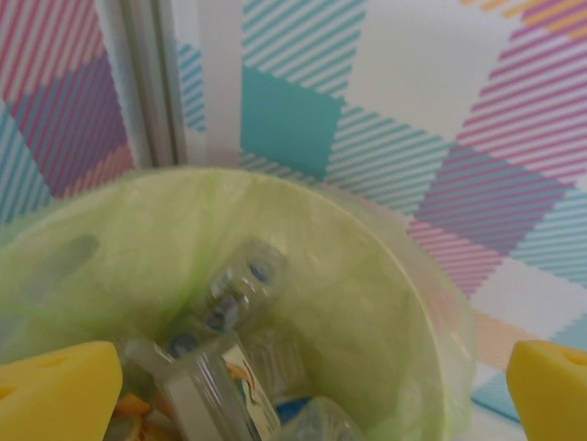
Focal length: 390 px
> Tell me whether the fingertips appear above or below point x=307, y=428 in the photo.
The fingertips appear above point x=307, y=428 in the photo.
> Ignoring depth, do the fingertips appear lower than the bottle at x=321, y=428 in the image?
No.
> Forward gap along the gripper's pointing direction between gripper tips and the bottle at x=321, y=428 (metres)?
Around 0.086 metres to go.
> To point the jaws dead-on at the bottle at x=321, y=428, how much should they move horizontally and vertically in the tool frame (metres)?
You'd move 0.006 metres right and 0.148 metres down.
